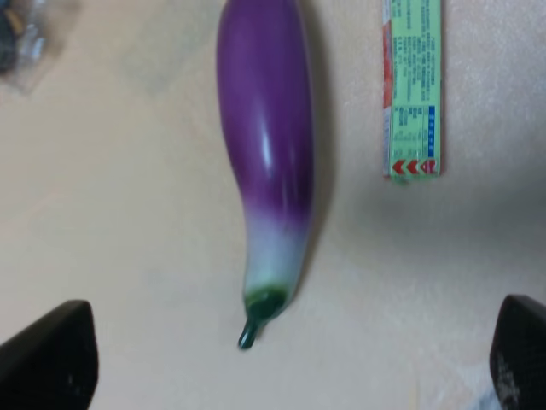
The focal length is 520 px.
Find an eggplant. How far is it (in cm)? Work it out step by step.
Position in the image: (262, 61)
Endpoints: (235, 174), (313, 169)
Size in the image = sqrt((313 - 235)**2 + (174 - 169)**2) = 78 px
Real size ~ 3.3 cm
Distance from the camera = focal length * real size / size in the image = 520 * 3.3 / 78 = 22.0 cm
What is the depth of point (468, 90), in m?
0.251
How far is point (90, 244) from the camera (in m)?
0.238
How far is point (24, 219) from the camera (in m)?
0.238
